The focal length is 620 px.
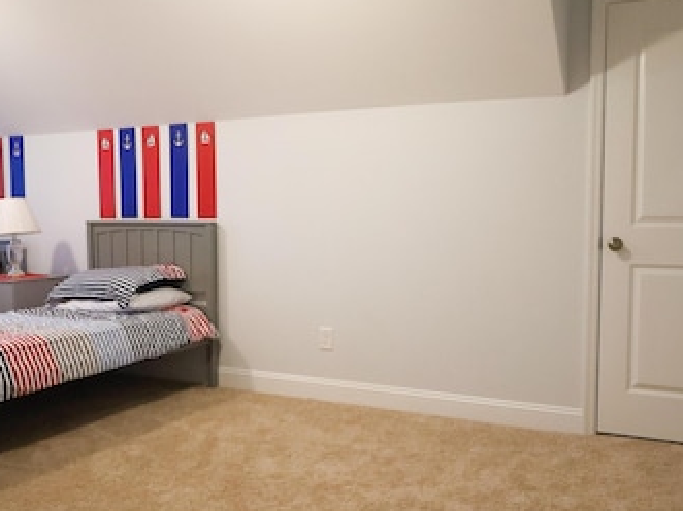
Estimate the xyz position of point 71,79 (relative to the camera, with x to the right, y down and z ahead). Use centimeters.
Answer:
(-152, -101, 373)

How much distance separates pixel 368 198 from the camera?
10.3 ft

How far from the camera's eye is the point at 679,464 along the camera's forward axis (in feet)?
7.44

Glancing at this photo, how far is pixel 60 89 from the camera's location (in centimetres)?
385

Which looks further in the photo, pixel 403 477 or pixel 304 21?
pixel 304 21

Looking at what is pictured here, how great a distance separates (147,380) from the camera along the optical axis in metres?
3.83

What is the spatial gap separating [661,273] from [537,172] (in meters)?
0.68

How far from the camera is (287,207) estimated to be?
3.38 metres

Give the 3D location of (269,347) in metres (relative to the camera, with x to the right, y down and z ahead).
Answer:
(-0.38, 0.51, 3.48)

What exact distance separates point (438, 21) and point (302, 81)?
0.81 m

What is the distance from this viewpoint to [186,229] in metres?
3.68

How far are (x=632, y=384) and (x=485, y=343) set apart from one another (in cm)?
67

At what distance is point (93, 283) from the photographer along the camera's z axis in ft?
11.1

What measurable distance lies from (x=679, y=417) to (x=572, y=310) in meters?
0.63

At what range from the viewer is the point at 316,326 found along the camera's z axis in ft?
10.9

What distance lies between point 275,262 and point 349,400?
0.85 m

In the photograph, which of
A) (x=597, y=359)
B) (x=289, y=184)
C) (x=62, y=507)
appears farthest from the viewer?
(x=289, y=184)

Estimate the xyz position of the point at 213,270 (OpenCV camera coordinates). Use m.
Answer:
(-0.71, 0.09, 3.60)

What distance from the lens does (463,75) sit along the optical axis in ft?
8.99

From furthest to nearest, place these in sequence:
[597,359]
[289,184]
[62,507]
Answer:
1. [289,184]
2. [597,359]
3. [62,507]

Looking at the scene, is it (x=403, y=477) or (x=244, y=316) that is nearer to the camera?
(x=403, y=477)

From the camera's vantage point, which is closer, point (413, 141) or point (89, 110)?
point (413, 141)

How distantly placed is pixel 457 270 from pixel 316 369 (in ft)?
3.16
